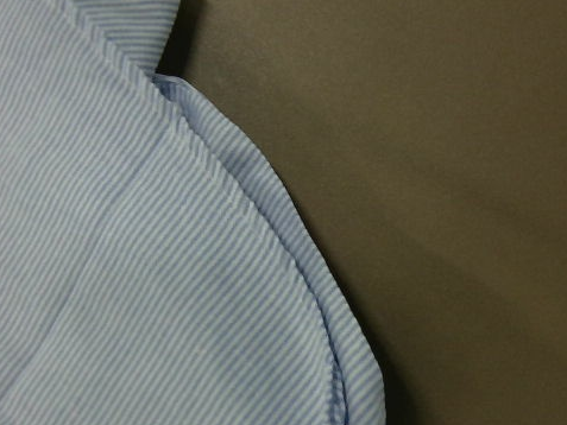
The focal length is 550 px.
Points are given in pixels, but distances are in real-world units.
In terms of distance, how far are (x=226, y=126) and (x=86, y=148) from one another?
0.050m

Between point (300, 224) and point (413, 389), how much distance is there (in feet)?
0.209

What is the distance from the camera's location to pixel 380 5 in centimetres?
18.6

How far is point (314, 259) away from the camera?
0.573 ft

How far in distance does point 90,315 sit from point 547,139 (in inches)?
6.30

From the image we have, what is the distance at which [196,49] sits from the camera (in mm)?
203

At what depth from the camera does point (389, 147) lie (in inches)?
7.09

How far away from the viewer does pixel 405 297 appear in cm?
17.3

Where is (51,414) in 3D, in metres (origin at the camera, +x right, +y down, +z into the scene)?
(-0.079, 0.070, 0.190)

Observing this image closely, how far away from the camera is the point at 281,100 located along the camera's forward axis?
19.2cm

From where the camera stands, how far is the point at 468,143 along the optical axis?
0.173 m

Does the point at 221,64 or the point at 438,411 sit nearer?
the point at 438,411

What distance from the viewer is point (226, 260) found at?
17.5 centimetres

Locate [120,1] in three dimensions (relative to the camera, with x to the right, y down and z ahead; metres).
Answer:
(-0.057, -0.074, 0.199)

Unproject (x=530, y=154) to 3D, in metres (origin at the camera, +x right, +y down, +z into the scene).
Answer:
(0.077, -0.018, 0.168)

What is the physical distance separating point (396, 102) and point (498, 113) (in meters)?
0.032

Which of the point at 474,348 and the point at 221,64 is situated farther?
the point at 221,64

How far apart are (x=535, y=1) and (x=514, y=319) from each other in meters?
0.101

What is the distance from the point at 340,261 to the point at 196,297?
48 millimetres

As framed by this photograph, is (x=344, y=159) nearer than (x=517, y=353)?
No

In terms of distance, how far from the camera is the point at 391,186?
178 mm
